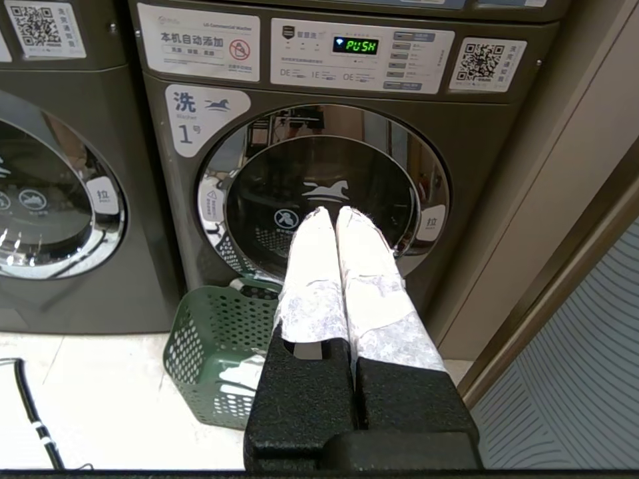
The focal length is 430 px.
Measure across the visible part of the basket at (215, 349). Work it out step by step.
Actual size ≈ 36.3 cm
Edges: (196, 418), (233, 286)
Apparent size = √((233 - 196)² + (418 - 286)²) = 137 px
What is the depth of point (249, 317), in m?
1.18
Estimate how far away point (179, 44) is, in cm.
67.8
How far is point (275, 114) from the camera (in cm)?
75.6
